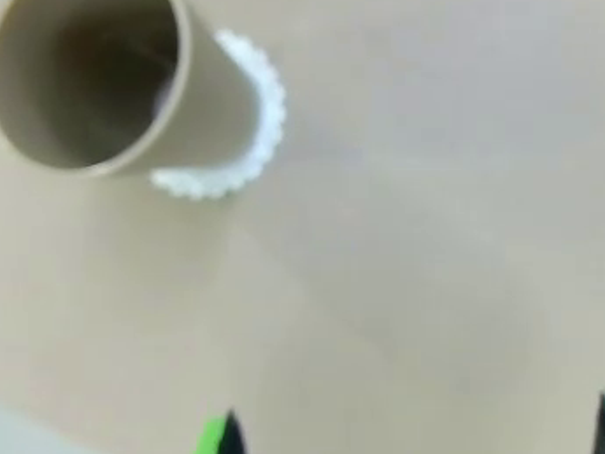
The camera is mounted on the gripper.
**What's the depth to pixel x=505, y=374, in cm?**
35.0cm

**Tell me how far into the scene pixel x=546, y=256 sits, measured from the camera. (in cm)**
34.3cm

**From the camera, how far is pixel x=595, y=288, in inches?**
13.4in

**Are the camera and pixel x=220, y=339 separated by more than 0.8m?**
no

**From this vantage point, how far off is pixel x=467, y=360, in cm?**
35.3cm

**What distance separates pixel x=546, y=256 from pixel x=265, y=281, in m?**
0.161m

